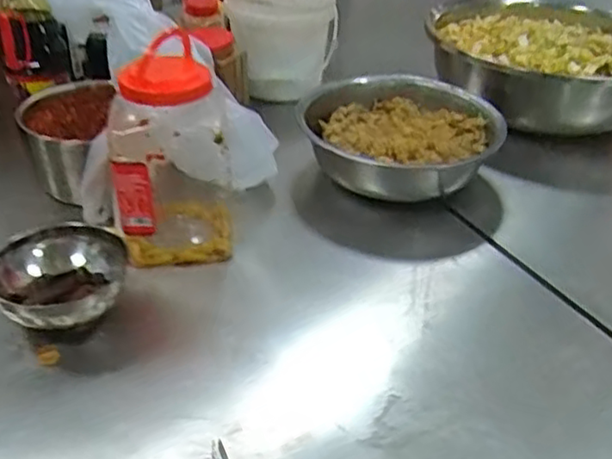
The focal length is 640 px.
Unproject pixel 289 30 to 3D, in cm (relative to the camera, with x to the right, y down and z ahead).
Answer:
(-3.3, -40.5, 132.9)

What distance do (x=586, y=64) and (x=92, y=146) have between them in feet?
3.126

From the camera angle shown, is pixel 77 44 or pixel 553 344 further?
pixel 77 44

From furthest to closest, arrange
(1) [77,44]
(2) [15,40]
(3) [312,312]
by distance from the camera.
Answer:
(1) [77,44]
(2) [15,40]
(3) [312,312]

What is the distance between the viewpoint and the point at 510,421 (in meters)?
0.720

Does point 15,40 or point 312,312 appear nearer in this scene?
point 312,312

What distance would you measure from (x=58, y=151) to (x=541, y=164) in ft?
2.845

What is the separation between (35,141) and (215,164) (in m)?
0.283

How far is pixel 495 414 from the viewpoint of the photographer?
72.8cm

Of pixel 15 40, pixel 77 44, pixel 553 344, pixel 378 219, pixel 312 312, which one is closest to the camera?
pixel 553 344

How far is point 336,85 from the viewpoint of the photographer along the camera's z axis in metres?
1.208

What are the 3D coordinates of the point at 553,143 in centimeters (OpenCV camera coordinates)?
(49.3, -17.1, 127.5)

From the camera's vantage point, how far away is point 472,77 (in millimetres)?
1338

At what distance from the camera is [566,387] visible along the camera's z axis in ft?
2.477

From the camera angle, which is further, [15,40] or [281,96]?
[281,96]

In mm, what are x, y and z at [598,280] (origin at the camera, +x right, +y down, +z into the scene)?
(468, 81, 1018)

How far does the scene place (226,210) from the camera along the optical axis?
95.3 centimetres

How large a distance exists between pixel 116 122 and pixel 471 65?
0.791 metres

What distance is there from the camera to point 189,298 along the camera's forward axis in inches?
36.36

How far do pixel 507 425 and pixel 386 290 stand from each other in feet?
0.842

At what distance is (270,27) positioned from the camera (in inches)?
52.02

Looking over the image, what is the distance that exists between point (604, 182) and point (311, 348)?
0.722m

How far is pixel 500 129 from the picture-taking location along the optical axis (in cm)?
108.5
